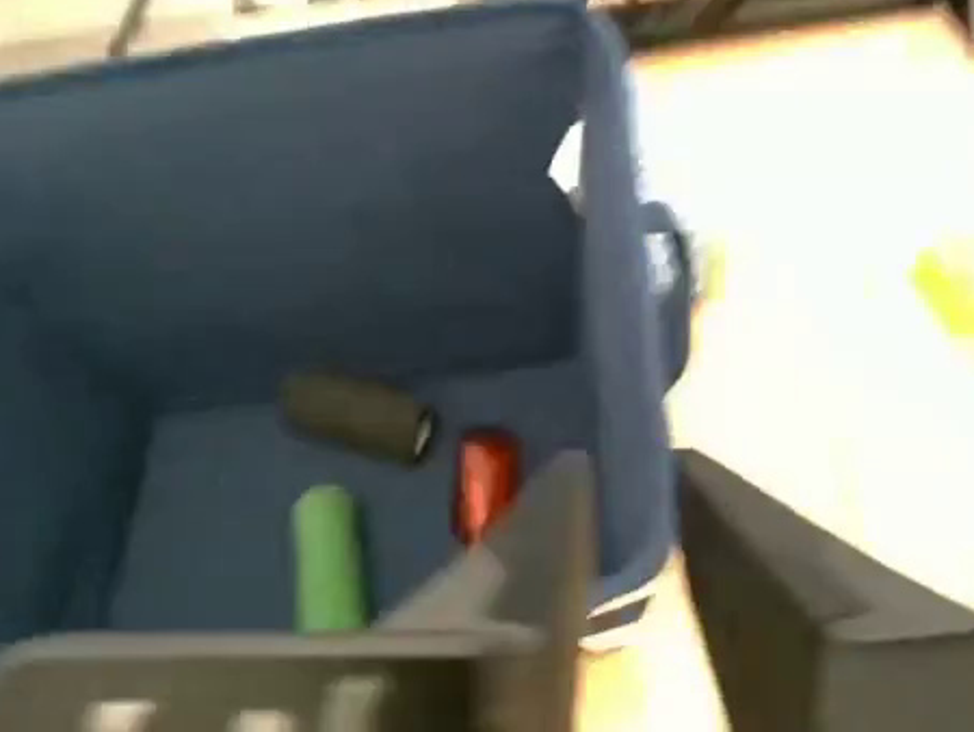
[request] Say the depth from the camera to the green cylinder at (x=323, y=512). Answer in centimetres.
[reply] I'd say 42.3 cm.
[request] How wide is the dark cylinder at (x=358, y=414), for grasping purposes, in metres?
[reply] 0.044 m or so.
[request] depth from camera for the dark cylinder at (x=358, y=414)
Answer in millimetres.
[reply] The depth is 456 mm.
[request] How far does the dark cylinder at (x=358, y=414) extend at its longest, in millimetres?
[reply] 107 mm end to end.
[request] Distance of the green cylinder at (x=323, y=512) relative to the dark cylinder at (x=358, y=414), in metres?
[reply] Roughly 0.066 m in a straight line.
